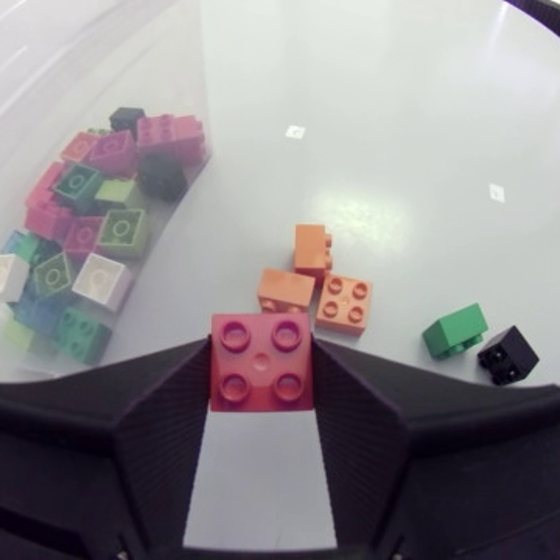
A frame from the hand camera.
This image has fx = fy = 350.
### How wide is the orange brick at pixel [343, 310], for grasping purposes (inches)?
It's about 1.2in across.

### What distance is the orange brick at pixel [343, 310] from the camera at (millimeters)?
I'd say 210mm.

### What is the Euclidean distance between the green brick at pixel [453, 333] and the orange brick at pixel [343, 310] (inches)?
Estimated: 2.8in.

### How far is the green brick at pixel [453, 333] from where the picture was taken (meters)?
I'd say 0.182m.

